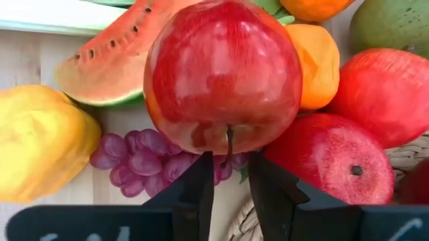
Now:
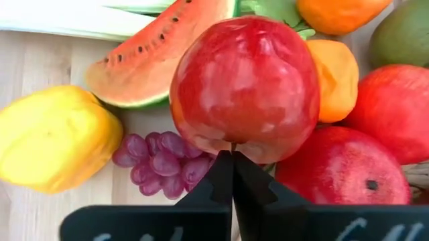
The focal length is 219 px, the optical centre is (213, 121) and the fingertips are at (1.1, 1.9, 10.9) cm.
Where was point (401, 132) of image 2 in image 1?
[383, 115]
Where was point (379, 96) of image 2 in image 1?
[360, 81]
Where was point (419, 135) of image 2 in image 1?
[400, 118]
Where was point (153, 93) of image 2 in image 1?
[130, 89]
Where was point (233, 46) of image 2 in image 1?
[207, 28]
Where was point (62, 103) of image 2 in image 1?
[27, 103]
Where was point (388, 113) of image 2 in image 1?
[370, 97]
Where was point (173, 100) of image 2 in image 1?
[147, 92]
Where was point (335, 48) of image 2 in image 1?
[315, 32]
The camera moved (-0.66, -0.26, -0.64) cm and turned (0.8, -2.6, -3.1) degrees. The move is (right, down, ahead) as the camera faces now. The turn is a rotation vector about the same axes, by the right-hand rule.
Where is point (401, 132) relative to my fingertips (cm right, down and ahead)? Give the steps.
Match in image 1: (383, 115)
Lens distortion: small
Corrected for the turn = (383, 115) rotated by (-0.8, 2.6, 3.1) degrees = (400, 128)
Parallax in y = 128 − 132 = -4 px, too small to triangulate
Depth by eye ≈ 14.4 cm
Right of the camera ≈ 12.6 cm
Down from the camera ≈ 0.7 cm
From the fingertips = (right, down, depth) − fingertips = (12.6, 0.7, 14.4) − (1.1, 1.9, 10.9) = (11.5, -1.2, 3.5) cm
Would the fingertips close on that exact spot? no
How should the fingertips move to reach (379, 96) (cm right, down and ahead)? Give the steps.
Match in image 1: (360, 81)
Lens distortion: small
Corrected for the turn = (360, 81) rotated by (-0.8, 2.6, 3.1) degrees = (376, 91)
Parallax in y = 91 − 96 = -5 px, too small to triangulate
Depth by eye ≈ 15.1 cm
Right of the camera ≈ 11.6 cm
Down from the camera ≈ -1.8 cm
From the fingertips = (right, down, depth) − fingertips = (11.6, -1.8, 15.1) − (1.1, 1.9, 10.9) = (10.5, -3.7, 4.2) cm
Would the fingertips close on that exact spot? no
